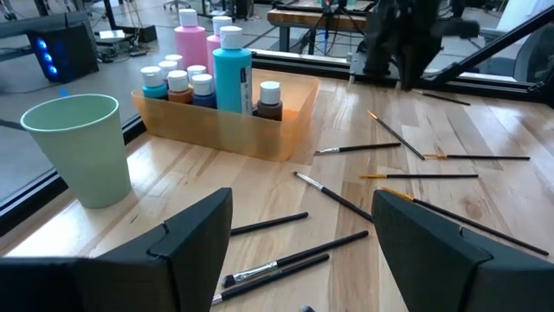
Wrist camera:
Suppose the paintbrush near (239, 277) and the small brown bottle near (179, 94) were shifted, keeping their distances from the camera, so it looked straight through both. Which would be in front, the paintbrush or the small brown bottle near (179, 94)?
the paintbrush
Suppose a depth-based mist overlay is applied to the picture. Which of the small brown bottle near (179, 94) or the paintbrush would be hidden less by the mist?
the paintbrush
